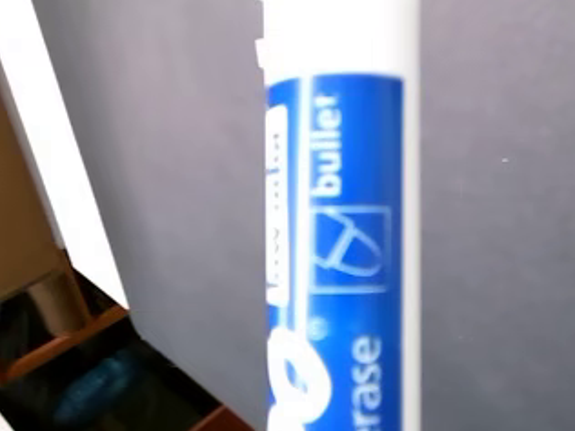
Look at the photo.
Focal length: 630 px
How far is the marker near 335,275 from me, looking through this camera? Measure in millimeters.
Looks like 80 millimeters.

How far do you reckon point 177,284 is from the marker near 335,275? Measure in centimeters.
They're about 27.2 centimeters apart.

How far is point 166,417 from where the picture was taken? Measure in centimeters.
About 223.9 centimeters.

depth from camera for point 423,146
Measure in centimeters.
17.1 centimeters, roughly.

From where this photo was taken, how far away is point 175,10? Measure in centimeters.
23.2 centimeters, roughly.

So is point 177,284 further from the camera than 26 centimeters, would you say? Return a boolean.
true

